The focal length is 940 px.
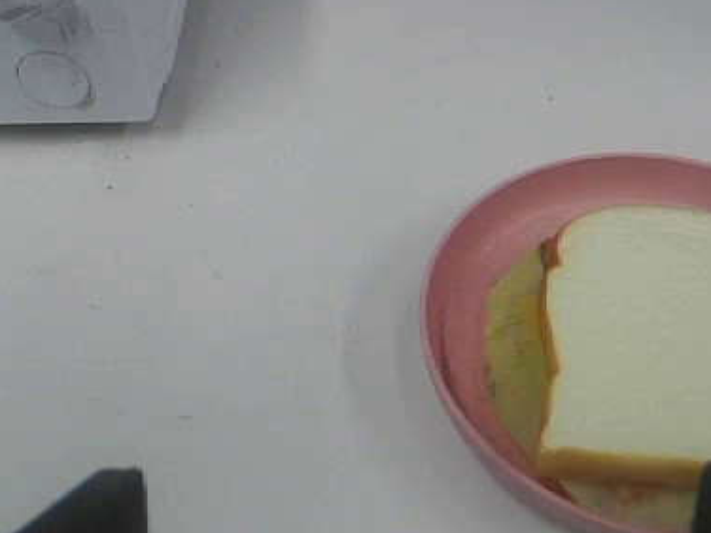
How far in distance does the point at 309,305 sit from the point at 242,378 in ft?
0.164

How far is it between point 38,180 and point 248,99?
4.89 inches

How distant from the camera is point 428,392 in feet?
1.357

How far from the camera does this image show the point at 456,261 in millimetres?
438

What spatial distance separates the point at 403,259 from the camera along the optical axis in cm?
46.8

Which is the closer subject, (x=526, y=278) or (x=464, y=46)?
(x=526, y=278)

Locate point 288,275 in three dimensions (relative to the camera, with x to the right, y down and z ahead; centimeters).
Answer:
(-3.3, 0.4, 46.5)

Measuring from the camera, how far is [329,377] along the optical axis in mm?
423

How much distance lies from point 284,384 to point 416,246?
0.336 ft

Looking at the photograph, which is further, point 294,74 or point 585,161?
point 294,74

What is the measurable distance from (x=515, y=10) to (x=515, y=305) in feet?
0.889

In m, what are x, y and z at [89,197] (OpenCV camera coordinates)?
(-0.139, -0.036, 0.510)

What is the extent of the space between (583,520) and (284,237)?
0.213 m

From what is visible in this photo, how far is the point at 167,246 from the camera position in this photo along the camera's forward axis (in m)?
0.483

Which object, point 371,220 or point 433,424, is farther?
point 371,220

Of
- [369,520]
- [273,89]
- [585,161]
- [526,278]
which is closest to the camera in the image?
[369,520]

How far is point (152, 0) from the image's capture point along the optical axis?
51.7 centimetres

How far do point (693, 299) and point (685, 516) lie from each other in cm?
8.7

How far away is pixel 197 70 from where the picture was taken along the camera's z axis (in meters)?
0.579

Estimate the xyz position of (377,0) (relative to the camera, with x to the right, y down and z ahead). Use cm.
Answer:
(1.5, -17.3, 62.0)

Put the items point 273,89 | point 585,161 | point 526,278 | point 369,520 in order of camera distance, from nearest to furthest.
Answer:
1. point 369,520
2. point 526,278
3. point 585,161
4. point 273,89

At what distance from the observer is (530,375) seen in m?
0.382

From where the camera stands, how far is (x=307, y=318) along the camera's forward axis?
0.446 metres
